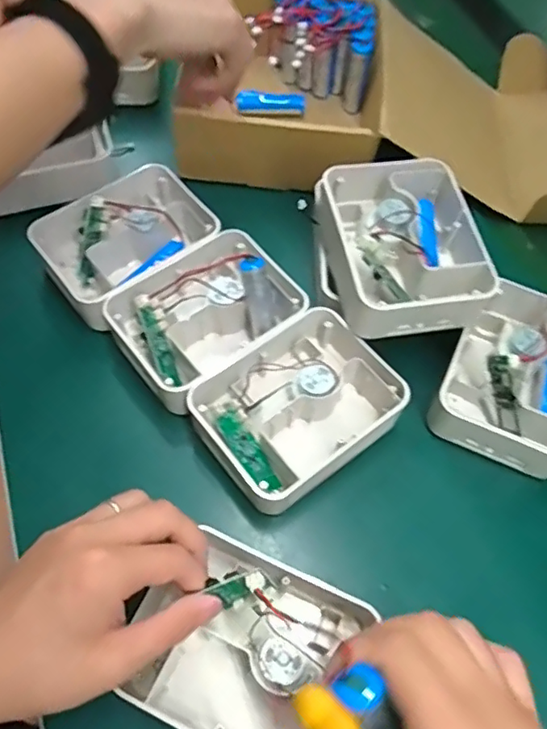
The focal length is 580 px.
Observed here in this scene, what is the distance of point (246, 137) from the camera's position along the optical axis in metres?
0.49

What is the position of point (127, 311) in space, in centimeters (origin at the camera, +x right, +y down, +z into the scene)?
(-11.0, -3.9, 43.5)

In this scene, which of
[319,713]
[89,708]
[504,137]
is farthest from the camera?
[504,137]

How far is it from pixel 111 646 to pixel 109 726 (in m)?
0.10

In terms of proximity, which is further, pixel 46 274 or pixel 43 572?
pixel 46 274

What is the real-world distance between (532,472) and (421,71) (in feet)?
1.23

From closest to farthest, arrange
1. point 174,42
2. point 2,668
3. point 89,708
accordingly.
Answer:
point 2,668 < point 89,708 < point 174,42

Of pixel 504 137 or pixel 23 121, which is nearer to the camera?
pixel 23 121

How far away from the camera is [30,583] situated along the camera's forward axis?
0.27 meters

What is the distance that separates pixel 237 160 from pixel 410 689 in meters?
0.43

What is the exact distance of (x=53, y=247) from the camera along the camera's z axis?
474mm

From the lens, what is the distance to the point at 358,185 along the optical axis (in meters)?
0.44

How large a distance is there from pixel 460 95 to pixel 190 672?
0.54m

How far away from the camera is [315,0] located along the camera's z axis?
1.890ft

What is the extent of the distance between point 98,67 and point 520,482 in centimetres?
39.9

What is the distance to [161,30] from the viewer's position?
40.3 centimetres

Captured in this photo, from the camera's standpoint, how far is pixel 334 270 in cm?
43.5

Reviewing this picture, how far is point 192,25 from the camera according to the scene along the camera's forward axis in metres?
0.41

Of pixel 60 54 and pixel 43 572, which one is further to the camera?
pixel 60 54

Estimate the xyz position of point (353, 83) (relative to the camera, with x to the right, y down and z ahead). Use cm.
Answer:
(7.8, -27.5, 58.2)

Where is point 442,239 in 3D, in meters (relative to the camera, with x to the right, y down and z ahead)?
(0.128, -0.094, 0.445)

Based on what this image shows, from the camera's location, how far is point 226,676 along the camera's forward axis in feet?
1.07

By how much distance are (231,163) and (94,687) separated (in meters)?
0.41
